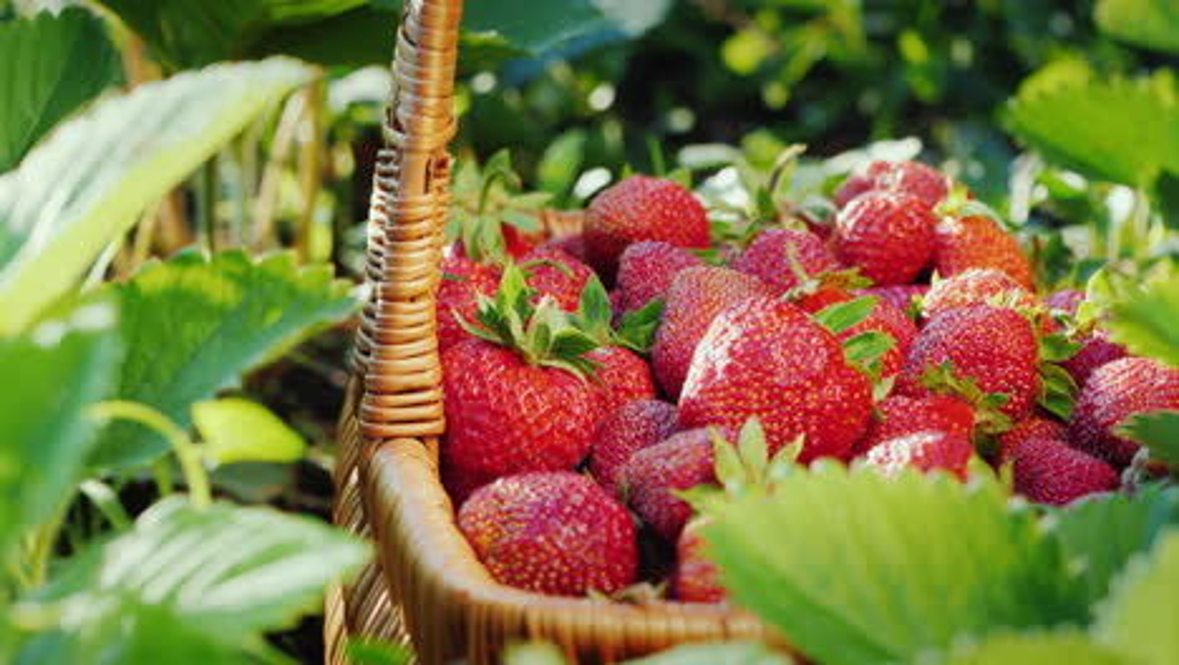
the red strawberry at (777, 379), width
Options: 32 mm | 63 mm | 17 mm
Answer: 32 mm
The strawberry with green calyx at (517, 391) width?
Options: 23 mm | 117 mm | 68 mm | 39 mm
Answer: 39 mm
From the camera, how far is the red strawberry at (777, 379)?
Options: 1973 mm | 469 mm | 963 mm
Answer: 469 mm
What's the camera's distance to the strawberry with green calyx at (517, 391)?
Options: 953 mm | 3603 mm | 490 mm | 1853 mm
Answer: 490 mm
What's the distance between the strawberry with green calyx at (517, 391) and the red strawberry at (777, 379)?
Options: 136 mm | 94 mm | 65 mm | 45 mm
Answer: 65 mm
